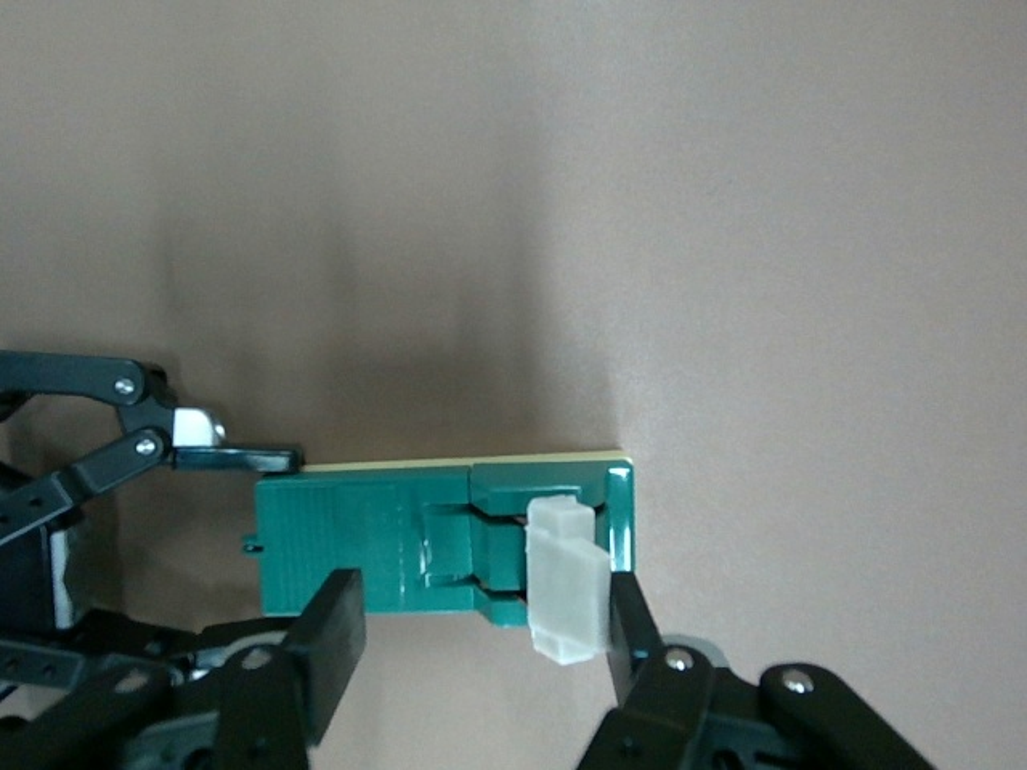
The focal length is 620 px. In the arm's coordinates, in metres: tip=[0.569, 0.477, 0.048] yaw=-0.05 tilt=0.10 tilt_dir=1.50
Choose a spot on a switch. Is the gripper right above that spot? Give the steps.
Switch: pixel (361, 538)
Where the gripper would land: (479, 592)
Error right in the image ≈ -0.037 m
Error up in the image ≈ 0.013 m
Image right, in the arm's axes = (cos(yaw), sin(yaw)) = (cos(-0.05), sin(-0.05)) = (0.999, -0.050)
Image up, in the arm's axes = (-sin(yaw), cos(yaw)) = (0.050, 0.999)
Move = error right · image right + error up · image up = -0.037 · (0.999, -0.050) + 0.013 · (0.050, 0.999) = (-0.036, 0.015) m
Target = tip + move = (0.569, 0.477) + (-0.036, 0.015) = (0.533, 0.492) m
Length of the move = √((-0.036)² + 0.015²) = 0.039 m
Lined up (within 0.02 m)? 0.039 ≥ 0.02, so no
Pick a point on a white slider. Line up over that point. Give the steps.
White slider: pixel (567, 583)
Where the gripper would land: (479, 592)
Error right in the image ≈ 0.022 m
Error up in the image ≈ 0.012 m
Image right, in the arm's axes = (cos(yaw), sin(yaw)) = (cos(-0.05), sin(-0.05)) = (0.999, -0.050)
Image up, in the arm's axes = (-sin(yaw), cos(yaw)) = (0.050, 0.999)
Move = error right · image right + error up · image up = 0.022 · (0.999, -0.050) + 0.012 · (0.050, 0.999) = (0.023, 0.011) m
Target = tip + move = (0.569, 0.477) + (0.023, 0.011) = (0.592, 0.488) m
Length of the move = √(0.023² + 0.011²) = 0.025 m
Lined up already (within 0.02 m)? 0.025 ≥ 0.02, so no
